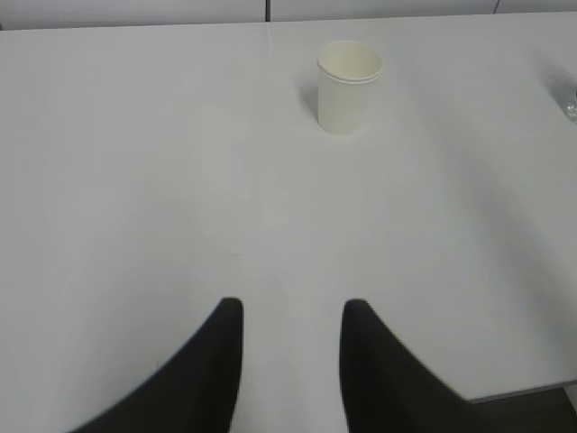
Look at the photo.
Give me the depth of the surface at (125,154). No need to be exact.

~0.48m

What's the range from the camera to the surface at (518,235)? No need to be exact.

~0.43m

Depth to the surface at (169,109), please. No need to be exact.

~0.53m

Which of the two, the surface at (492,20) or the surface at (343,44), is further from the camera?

the surface at (492,20)

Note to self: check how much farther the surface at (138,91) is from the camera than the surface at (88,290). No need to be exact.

~0.18m

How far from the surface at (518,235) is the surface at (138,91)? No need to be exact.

~0.46m

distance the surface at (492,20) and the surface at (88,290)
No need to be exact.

~0.71m

